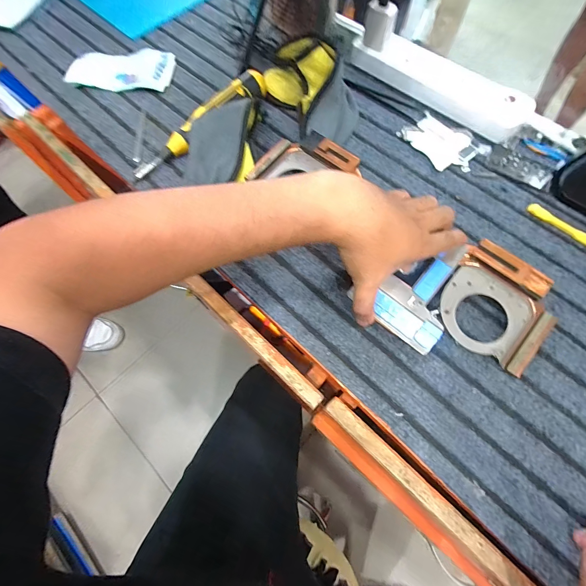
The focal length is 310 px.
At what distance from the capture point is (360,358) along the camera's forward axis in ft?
1.031

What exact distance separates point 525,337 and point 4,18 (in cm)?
98.4

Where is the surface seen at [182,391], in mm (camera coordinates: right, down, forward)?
(-371, 332, 1033)

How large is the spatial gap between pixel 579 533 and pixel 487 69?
2.362 meters

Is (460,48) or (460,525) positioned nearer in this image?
(460,525)

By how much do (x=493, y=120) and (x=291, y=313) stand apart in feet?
1.242

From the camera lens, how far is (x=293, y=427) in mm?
551

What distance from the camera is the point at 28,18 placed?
55.9 cm

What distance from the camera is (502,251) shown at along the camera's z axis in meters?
0.312

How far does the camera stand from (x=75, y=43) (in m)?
0.538

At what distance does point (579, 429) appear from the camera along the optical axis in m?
0.283

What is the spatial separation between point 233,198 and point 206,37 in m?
0.481

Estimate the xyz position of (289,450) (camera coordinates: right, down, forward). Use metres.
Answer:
(-0.007, 0.271, 0.530)

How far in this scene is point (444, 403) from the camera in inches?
11.64

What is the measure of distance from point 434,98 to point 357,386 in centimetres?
41.4

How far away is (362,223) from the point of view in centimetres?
23.4

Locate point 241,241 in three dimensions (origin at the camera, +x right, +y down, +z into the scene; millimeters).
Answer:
(-38, -38, 226)

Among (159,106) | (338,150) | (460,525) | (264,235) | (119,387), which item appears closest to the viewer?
(264,235)

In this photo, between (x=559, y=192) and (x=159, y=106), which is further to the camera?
(x=159, y=106)

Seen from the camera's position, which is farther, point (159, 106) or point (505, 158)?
point (159, 106)

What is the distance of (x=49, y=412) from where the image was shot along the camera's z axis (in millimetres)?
201

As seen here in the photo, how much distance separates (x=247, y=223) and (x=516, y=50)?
7.867 feet

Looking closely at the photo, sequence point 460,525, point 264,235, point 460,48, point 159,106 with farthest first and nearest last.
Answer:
1. point 460,48
2. point 159,106
3. point 460,525
4. point 264,235
